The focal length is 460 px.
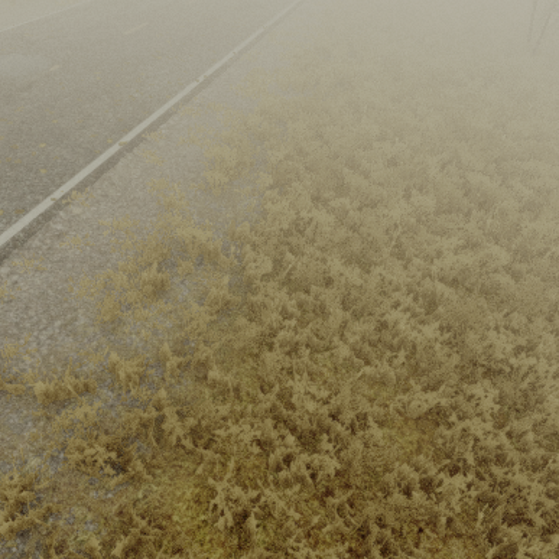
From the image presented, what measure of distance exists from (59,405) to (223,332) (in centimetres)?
231

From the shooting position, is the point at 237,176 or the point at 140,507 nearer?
the point at 140,507

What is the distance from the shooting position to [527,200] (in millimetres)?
10103

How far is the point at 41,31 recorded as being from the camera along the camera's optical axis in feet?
48.3

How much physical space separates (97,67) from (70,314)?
364 inches

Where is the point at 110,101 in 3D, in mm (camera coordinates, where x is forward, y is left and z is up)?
(11245, 4202, 4403)

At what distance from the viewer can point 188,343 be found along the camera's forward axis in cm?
640

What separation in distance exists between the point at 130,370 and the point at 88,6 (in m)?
17.6

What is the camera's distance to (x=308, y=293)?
24.9ft

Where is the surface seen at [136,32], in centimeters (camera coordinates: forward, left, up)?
(1533, 485, 834)

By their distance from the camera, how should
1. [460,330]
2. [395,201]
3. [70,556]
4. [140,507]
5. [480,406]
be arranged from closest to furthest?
[70,556] < [140,507] < [480,406] < [460,330] < [395,201]

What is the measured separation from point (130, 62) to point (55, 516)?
40.9ft

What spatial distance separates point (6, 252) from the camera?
714cm

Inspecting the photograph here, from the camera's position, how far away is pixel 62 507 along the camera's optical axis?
14.6 ft

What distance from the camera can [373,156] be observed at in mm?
10525

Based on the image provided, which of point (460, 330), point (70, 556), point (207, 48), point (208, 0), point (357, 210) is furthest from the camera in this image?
point (208, 0)

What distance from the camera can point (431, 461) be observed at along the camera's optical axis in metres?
5.25

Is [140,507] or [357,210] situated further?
[357,210]

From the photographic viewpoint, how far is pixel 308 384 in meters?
5.90

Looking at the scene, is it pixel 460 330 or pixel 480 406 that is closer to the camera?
pixel 480 406

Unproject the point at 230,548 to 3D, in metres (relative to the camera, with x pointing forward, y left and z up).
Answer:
(4.71, 0.51, -2.73)

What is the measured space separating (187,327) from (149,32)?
13090 mm

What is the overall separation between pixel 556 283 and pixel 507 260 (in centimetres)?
98
